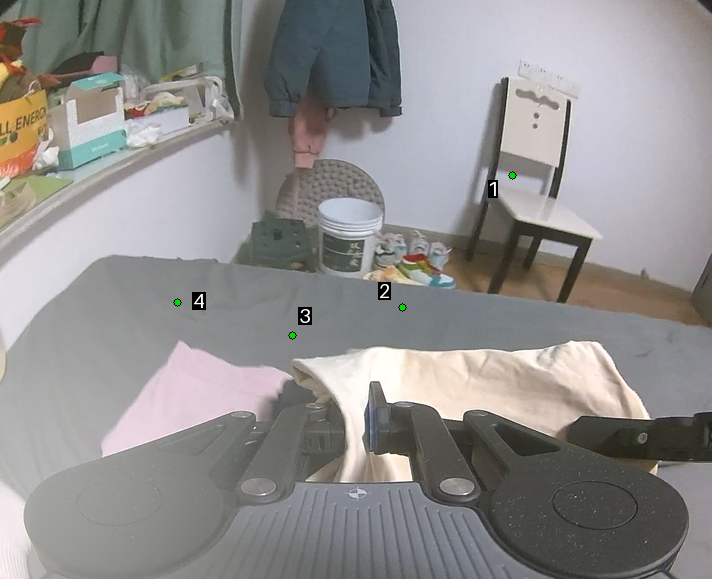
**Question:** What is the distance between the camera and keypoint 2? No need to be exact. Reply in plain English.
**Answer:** Roughly 466 mm.

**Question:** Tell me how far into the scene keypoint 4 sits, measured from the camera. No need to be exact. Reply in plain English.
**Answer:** I'd say 423 mm.

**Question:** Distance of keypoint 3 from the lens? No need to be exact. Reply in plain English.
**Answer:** About 401 mm.

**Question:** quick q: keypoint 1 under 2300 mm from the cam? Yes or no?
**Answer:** yes

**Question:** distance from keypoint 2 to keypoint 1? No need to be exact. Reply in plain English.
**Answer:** About 1269 mm.

